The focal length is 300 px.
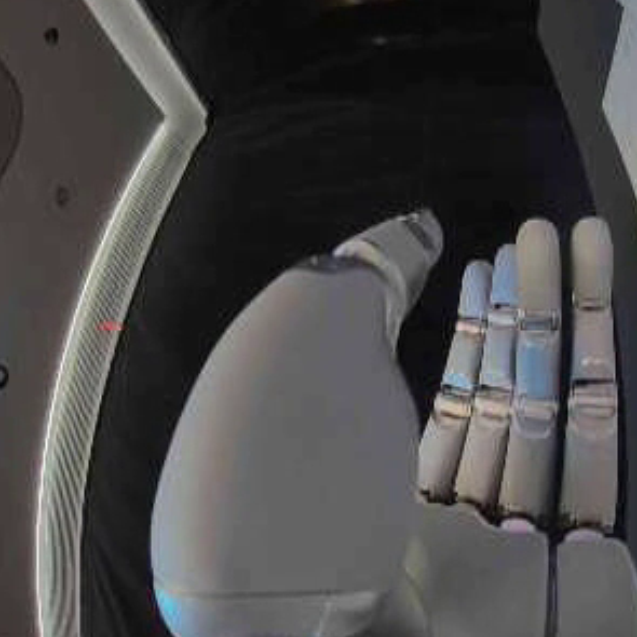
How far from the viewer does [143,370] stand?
1.099 meters

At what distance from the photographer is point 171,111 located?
1.501m

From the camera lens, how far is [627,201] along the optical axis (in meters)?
0.200

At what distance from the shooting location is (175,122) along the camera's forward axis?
152.0cm

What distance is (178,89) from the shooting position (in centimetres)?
150.9

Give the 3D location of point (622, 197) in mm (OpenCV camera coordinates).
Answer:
(350, -125, 209)

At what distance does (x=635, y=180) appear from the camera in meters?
0.162

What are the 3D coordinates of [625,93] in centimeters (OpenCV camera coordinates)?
(30.4, -20.3, 15.7)

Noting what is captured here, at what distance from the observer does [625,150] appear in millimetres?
176

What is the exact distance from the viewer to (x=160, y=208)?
1433 millimetres

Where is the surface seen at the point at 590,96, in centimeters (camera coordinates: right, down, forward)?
(38.5, -28.4, 26.2)

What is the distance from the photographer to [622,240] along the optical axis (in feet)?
0.711
